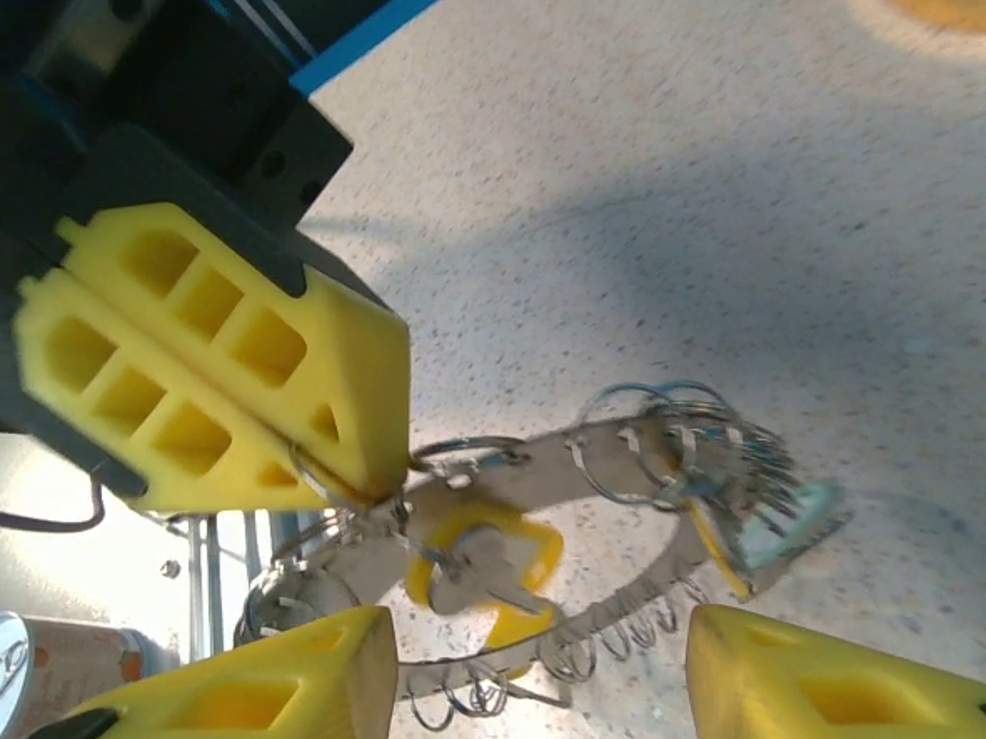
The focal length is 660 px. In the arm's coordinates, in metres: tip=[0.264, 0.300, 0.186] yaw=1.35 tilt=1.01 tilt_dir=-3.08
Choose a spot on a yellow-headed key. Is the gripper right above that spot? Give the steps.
Yellow-headed key: pixel (479, 566)
Going straight down, the gripper lands at: (737, 699)
Offset right in the image ≈ -0.021 m
Offset up in the image ≈ 0.017 m
Image right, in the arm's axes = (cos(yaw), sin(yaw)) = (cos(1.35), sin(1.35)) = (0.219, 0.976)
Image up, in the arm's axes = (-sin(yaw), cos(yaw)) = (-0.976, 0.219)
Move = offset right × image right + offset up × image up = -0.021 × (0.219, 0.976) + 0.017 × (-0.976, 0.219) = (-0.021, -0.017) m
New position = tip + move = (0.264, 0.300) + (-0.021, -0.017) = (0.243, 0.283) m
Length of the move = √((-0.021)² + (-0.017)²) = 0.027 m
Lined up (within 0.02 m)? 0.027 ≥ 0.02, so no
